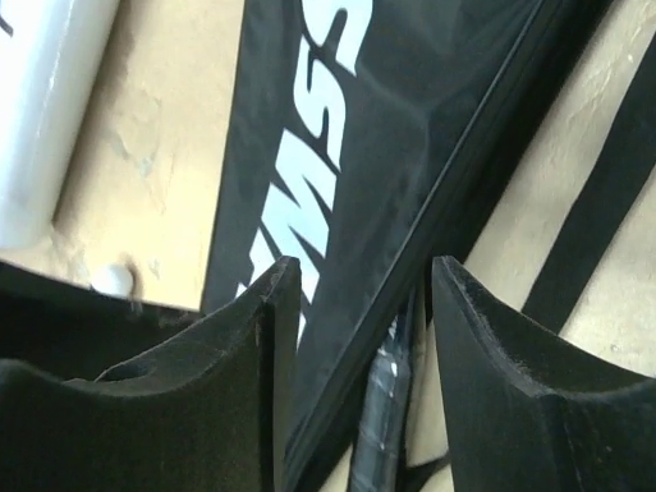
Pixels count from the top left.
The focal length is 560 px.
the tube is the destination; in depth from the camera, the handle goes farther
For the handle to get to the tube, it must be dragged across the image to the left.
The handle is the target; the vertical direction the tube needs to travel in the image is down.
